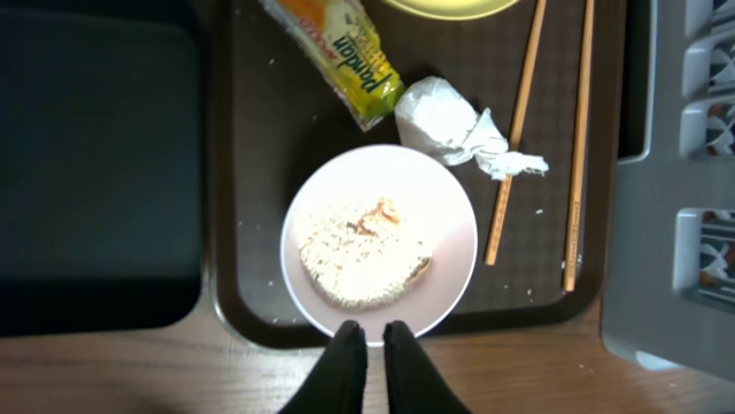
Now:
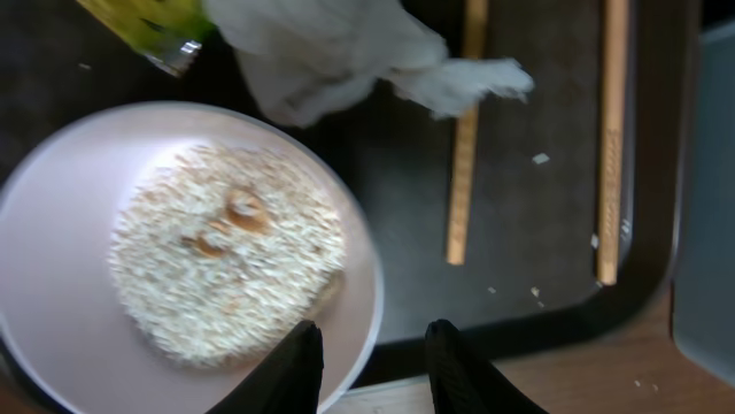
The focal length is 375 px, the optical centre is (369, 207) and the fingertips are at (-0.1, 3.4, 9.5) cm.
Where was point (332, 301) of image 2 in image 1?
[425, 275]
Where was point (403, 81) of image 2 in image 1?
[483, 158]
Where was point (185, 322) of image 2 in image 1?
[342, 274]
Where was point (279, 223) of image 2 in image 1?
[404, 223]
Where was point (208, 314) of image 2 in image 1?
[356, 271]
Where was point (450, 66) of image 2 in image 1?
[510, 154]
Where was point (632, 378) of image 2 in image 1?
[578, 362]
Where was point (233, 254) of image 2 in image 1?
[377, 236]
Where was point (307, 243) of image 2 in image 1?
[417, 238]
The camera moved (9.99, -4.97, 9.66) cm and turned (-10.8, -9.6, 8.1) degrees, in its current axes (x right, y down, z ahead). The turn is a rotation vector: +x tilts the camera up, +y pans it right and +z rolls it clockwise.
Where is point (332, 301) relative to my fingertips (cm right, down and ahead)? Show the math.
In image 1: (425, 275)
Lens distortion: small
With the camera's turn undone = (425, 275) rotated by (10.8, 9.6, -8.1) degrees = (495, 192)
Disparity in x = 495 - 332 = 163 px
Pixels from centre = 495 - 369 = 126 px
Depth = (focal length · move right - pixels from centre · move ahead) / disparity = (375 · 9.99 - 126 · 9.66) / 163 = (3746.25 - 1217.16) / 163 = 2529.09 / 163 = 15.5 cm
Right of the camera = (x - centre x) · depth / focal length = (332 - 369) · 15.5 / 375 = -1.5 cm
Down from the camera = (y - centre y) · depth / focal length = (301 - 207) · 15.5 / 375 = 3.9 cm
Offset = (right, down, depth) - fingertips = (-1.5, 3.9, 15.5) - (-0.1, 3.4, 9.5) = (-1.4, 0.5, 6.0) cm
If I closed now, would that point be between the fingertips? no
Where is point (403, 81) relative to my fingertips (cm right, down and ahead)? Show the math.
In image 1: (483, 158)
Lens distortion: small
With the camera's turn undone = (483, 158) rotated by (10.8, 9.6, -8.1) degrees = (549, 55)
Disparity in x = 549 - 403 = 146 px
Pixels from centre = 549 - 369 = 180 px
Depth = (focal length · move right - pixels from centre · move ahead) / disparity = (375 · 9.99 - 180 · 9.66) / 146 = (3746.25 - 1738.8) / 146 = 2007.45 / 146 = 13.7 cm
Right of the camera = (x - centre x) · depth / focal length = (403 - 369) · 13.7 / 375 = 1.2 cm
Down from the camera = (y - centre y) · depth / focal length = (81 - 207) · 13.7 / 375 = -4.6 cm
Offset = (right, down, depth) - fingertips = (1.2, -4.6, 13.7) - (-0.1, 3.4, 9.5) = (1.3, -8.0, 4.2) cm
If I closed now, would that point be between the fingertips? no
